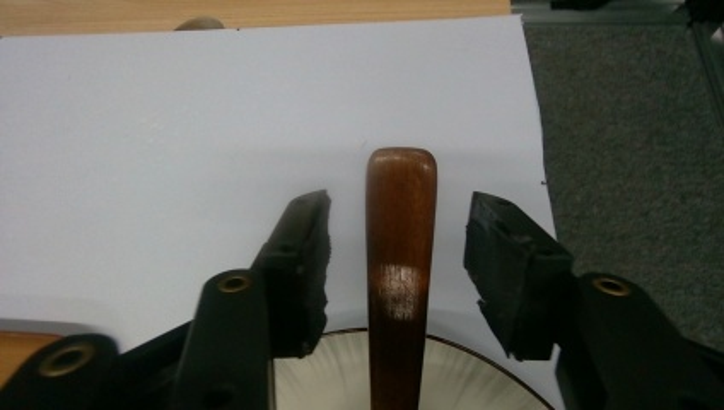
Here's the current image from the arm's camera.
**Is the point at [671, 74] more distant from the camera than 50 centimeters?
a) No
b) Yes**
b

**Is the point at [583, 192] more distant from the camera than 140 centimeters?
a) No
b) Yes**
a

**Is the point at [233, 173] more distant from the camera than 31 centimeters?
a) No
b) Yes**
a

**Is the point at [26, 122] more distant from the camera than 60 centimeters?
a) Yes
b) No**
b

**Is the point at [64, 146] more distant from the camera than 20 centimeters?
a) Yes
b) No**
a

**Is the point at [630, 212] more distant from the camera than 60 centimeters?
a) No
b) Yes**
b

